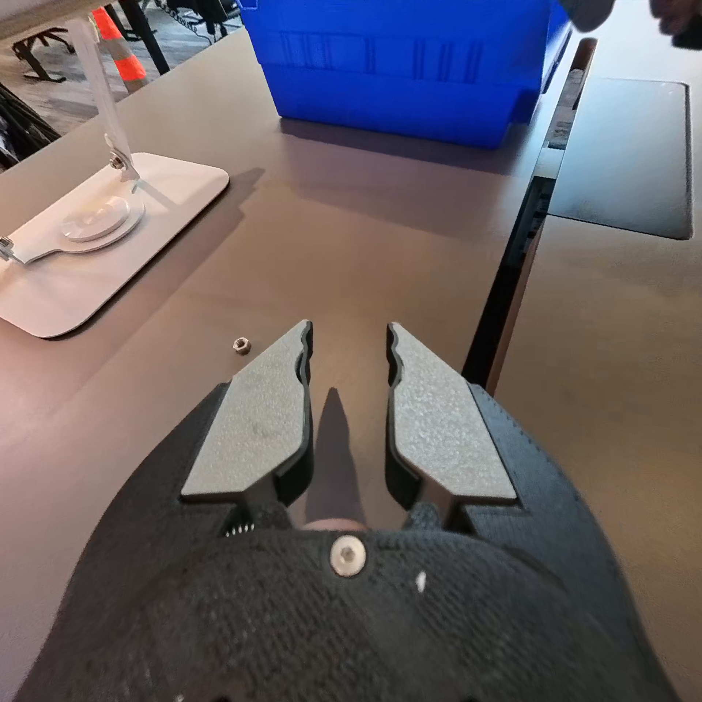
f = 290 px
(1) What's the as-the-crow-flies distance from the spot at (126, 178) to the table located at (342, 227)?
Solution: Roughly 24.8 cm in a straight line.
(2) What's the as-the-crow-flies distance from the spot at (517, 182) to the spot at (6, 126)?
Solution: Roughly 231.2 cm in a straight line.
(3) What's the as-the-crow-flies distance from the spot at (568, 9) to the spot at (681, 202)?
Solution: Roughly 17.2 cm in a straight line.
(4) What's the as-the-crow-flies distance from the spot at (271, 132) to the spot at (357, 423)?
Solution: Roughly 36.4 cm in a straight line.
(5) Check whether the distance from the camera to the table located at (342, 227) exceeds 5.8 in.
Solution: yes
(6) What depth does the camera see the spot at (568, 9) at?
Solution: It's about 22.6 cm away.
